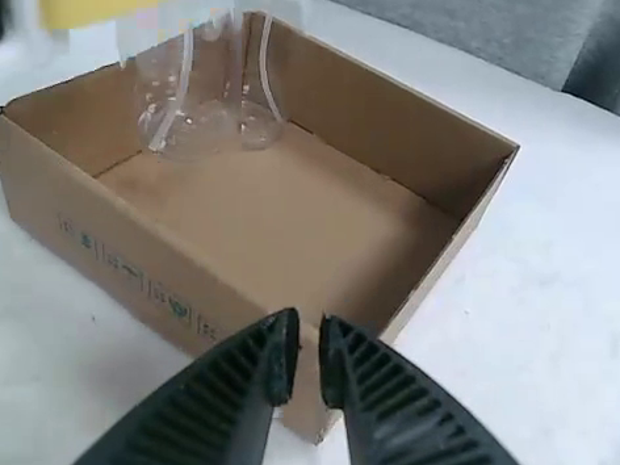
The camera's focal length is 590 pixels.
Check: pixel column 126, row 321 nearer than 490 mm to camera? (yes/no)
Yes
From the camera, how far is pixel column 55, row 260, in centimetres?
About 25.6 cm
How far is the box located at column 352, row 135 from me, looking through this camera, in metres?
About 0.339 m
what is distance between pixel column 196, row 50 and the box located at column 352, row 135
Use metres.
About 0.097 m
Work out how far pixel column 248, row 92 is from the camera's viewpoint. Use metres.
About 0.340 m
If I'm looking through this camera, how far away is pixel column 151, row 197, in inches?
About 11.8 in
